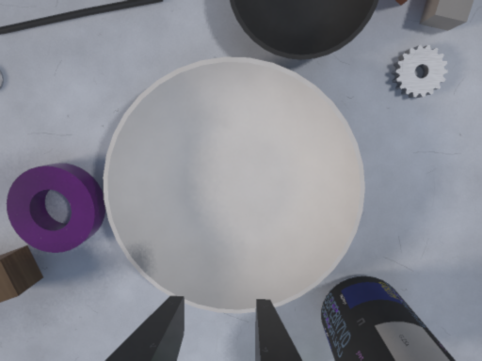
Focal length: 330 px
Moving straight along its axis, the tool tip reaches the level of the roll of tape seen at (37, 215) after 5.3 inches.
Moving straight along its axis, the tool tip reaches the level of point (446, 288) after 5.7 inches.
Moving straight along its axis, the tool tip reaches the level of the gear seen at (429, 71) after 5.2 inches.
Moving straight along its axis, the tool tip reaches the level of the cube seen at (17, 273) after 5.0 inches.
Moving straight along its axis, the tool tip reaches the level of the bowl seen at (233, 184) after 5.5 inches.
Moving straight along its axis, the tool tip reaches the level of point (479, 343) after 5.7 inches.
